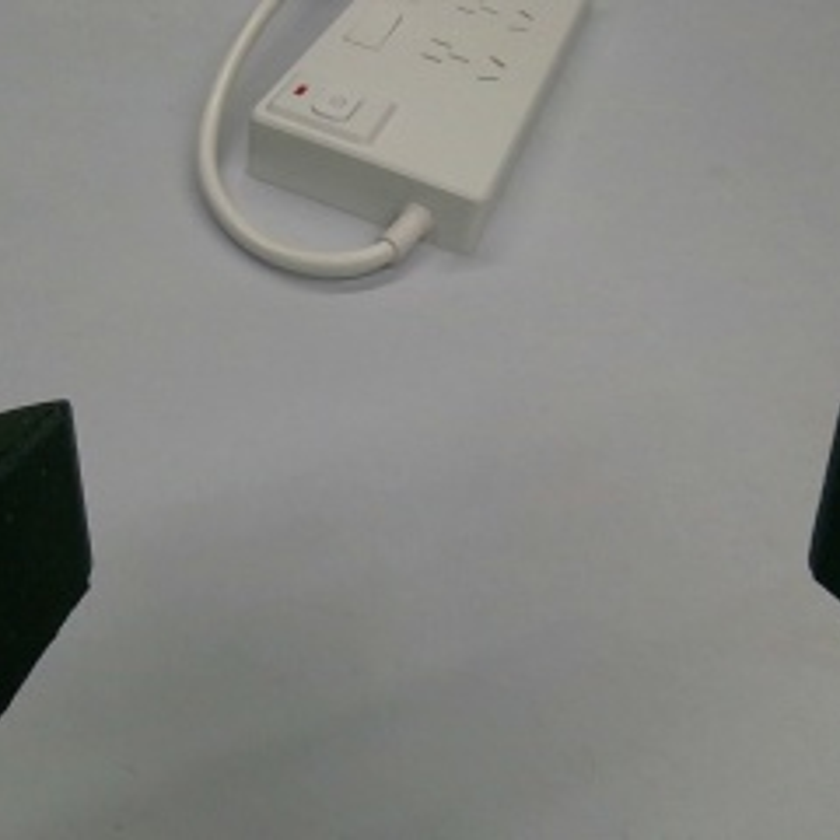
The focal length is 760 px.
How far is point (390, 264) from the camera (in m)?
0.256
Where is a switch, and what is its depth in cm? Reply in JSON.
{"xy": [376, 33], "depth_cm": 29.4}
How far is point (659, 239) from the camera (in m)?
0.289
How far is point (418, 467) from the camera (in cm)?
21.3
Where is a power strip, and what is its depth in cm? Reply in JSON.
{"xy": [390, 124], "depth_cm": 26.2}
